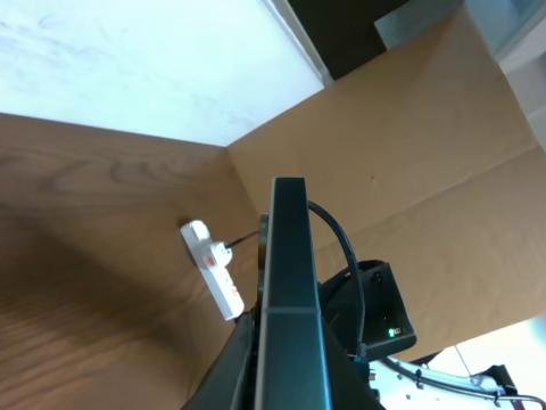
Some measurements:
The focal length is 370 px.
Input: Compute the depth of the socket at [213, 268] in camera coordinates. In centimetres, please.
Output: 73.3 cm
Input: Compute the depth of the surface at [357, 375] in camera coordinates. In centimetres, please.
Output: 6.4 cm
Input: Compute the depth of the surface at [519, 26] in camera coordinates. In centimetres, please.
Output: 206.6 cm
